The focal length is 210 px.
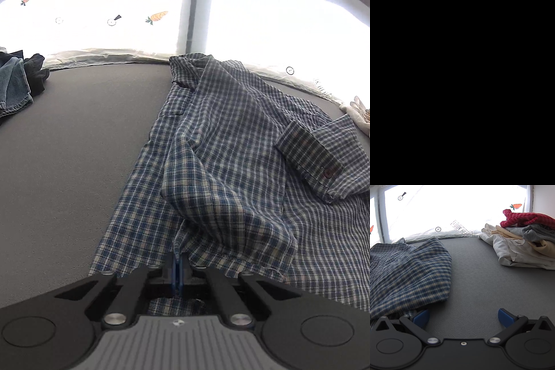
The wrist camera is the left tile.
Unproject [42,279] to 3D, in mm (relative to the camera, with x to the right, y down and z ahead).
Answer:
(-137, 88, 155)

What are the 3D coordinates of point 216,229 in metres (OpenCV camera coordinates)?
(0.028, 0.039, 0.184)

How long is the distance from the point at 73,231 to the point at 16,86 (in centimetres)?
44.1

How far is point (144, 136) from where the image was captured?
309mm

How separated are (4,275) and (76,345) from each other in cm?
19.9

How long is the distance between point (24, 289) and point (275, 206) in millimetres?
284

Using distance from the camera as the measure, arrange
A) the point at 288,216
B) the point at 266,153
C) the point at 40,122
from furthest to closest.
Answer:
the point at 40,122, the point at 266,153, the point at 288,216

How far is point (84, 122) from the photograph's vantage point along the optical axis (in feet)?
1.072

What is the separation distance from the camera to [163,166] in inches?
9.93

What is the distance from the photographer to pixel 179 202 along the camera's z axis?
0.188 m

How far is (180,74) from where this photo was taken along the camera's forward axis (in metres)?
0.421

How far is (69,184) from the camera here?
236 mm

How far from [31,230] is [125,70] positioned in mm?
496

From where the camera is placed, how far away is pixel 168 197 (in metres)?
0.195

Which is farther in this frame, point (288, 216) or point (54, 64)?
point (54, 64)

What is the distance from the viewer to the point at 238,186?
0.765 ft

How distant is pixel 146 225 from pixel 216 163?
0.112m

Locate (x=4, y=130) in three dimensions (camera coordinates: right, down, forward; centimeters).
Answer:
(-37.7, -12.9, 31.5)

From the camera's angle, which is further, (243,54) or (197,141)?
(243,54)

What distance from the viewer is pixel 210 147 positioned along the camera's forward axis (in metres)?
0.266

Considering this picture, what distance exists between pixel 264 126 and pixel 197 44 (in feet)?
1.340

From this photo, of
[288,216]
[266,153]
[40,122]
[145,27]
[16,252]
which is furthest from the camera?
[145,27]

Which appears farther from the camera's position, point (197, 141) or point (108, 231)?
point (197, 141)
